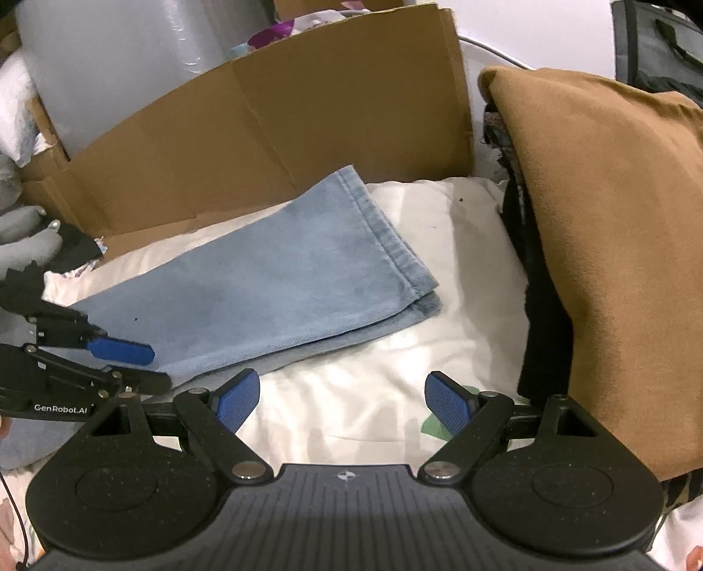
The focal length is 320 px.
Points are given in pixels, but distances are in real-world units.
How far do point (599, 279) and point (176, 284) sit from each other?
0.382 metres

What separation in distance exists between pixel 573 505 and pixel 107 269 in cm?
63.0

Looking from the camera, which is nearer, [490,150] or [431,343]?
[431,343]

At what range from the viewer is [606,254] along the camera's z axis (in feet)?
0.364

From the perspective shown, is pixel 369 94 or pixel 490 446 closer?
pixel 490 446

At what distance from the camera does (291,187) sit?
423 mm

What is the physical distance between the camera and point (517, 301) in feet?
0.707

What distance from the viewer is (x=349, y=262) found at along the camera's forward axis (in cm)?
28.5

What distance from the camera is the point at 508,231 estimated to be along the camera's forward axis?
0.253 m

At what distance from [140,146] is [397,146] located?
419 millimetres

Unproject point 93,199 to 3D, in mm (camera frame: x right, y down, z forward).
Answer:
(-575, -228, 542)

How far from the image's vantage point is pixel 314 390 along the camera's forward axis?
0.722 feet

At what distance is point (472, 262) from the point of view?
0.252 metres

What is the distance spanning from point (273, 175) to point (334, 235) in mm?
170

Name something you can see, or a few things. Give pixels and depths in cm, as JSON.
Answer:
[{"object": "cardboard wall", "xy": [273, 114], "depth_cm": 34.0}, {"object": "brown garment", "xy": [615, 229], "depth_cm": 11.2}]

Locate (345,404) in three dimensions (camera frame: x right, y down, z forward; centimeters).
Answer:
(-0.4, 6.6, 20.7)

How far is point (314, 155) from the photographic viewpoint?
1.232 ft

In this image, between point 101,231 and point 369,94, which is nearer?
point 369,94
